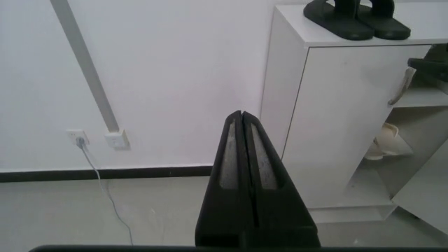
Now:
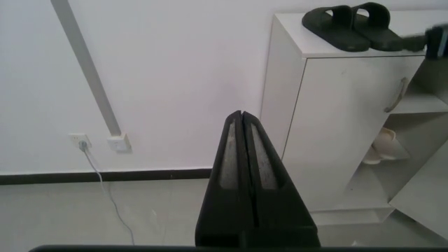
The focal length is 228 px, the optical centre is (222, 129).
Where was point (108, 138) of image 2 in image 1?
[106, 135]
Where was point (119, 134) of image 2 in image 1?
[117, 130]
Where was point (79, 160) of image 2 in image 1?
[76, 157]
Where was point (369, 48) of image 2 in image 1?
[373, 37]
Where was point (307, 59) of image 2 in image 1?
[309, 48]
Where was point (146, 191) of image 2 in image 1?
[145, 189]
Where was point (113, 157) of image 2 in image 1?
[111, 154]
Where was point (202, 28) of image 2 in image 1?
[201, 20]
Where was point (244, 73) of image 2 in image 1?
[244, 67]
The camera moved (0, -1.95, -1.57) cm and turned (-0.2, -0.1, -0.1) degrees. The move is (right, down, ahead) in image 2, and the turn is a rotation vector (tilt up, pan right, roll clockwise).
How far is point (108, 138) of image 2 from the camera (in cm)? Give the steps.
Match in image 1: (106, 135)
Lens distortion: small
Without the rotation = (106, 135) rotated by (0.2, 0.1, 0.1) degrees = (107, 134)
Parallax in y = 134 - 138 = -4 px, too small to triangulate
Depth by eye ≈ 96.1 cm
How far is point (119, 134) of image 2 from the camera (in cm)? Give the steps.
Match in image 1: (117, 130)
Lens distortion: small
Without the rotation = (117, 130) rotated by (0.2, 0.1, 0.1) degrees = (117, 129)
Parallax in y = 129 - 134 = -5 px, too small to triangulate
Depth by eye ≈ 97.1 cm
